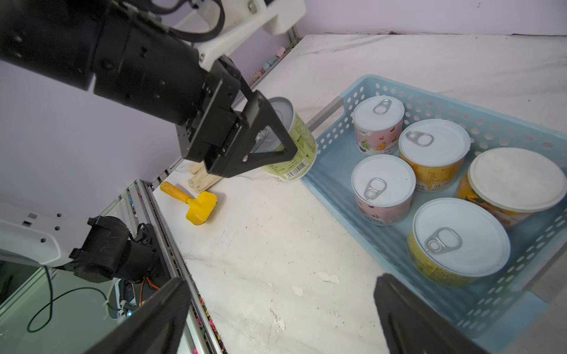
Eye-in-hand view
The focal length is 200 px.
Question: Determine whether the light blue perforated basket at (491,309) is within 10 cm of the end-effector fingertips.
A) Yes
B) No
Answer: B)

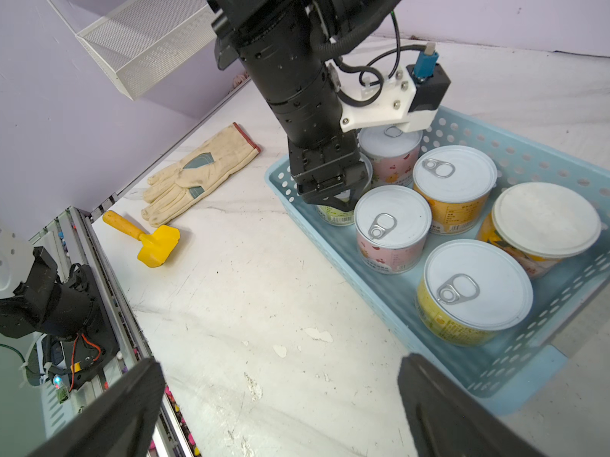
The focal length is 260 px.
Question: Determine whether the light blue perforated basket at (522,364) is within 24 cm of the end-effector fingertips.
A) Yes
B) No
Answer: A)

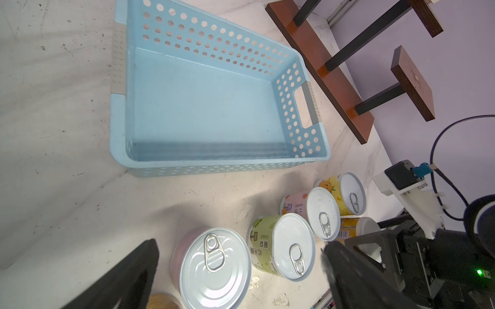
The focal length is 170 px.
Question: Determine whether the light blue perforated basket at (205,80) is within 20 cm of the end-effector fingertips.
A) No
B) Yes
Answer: A)

